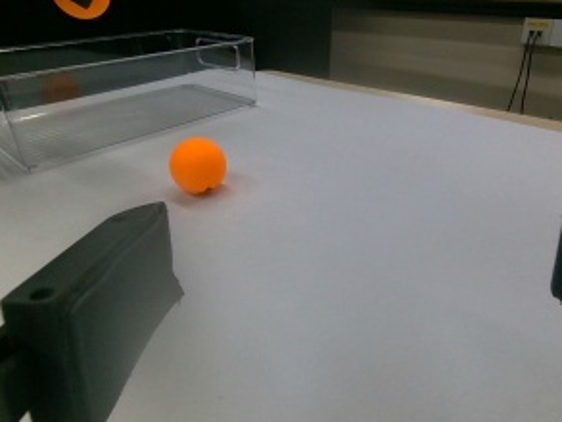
The loose ball seen at (198, 165): how wide?

To grasp the loose ball seen at (198, 165), the gripper must open about 0.039 m.

How far into the scene is the held ball seen at (100, 0), counting from the camera?

From the look of it, the held ball seen at (100, 0) is 0.306 m from the camera.

What distance separates the loose ball seen at (198, 165) from the camera?

The loose ball seen at (198, 165) is at a depth of 0.284 m.

